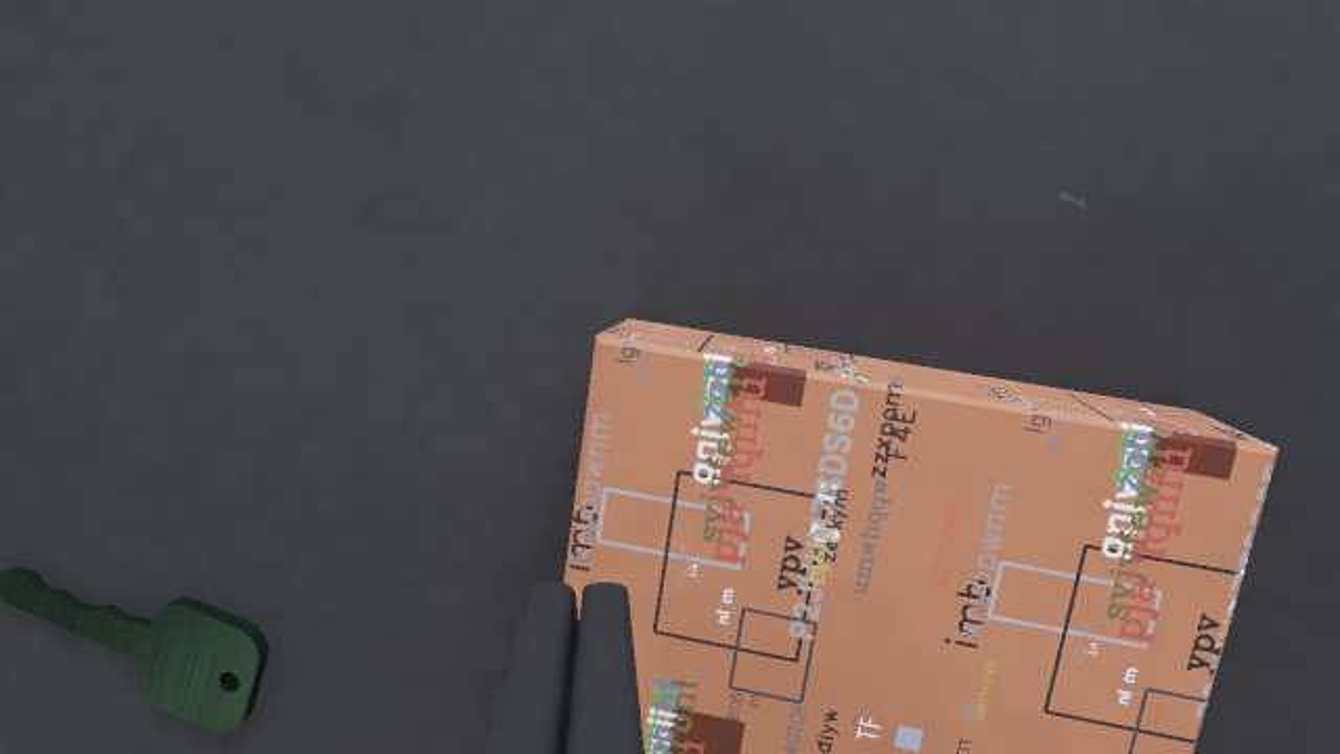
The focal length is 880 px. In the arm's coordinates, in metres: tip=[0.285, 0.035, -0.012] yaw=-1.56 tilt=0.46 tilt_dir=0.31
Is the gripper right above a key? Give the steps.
Key: pixel (164, 646)
Going straight down, the gripper lands at: (618, 563)
Offset right in the image ≈ -0.087 m
Offset up in the image ≈ -0.029 m
Image right, in the arm's axes = (cos(yaw), sin(yaw)) = (cos(-1.56), sin(-1.56)) = (0.011, -1.000)
Image up, in the arm's axes = (-sin(yaw), cos(yaw)) = (1.000, 0.011)
Move = offset right · image right + offset up · image up = -0.087 · (0.011, -1.000) + (-0.029) · (1.000, 0.011) = (-0.030, 0.087) m
New position = tip + move = (0.285, 0.035) + (-0.030, 0.087) = (0.255, 0.122) m
Distance to move = √((-0.030)² + 0.087²) = 0.092 m
Lined up (within 0.02 m)? 0.092 ≥ 0.02, so no
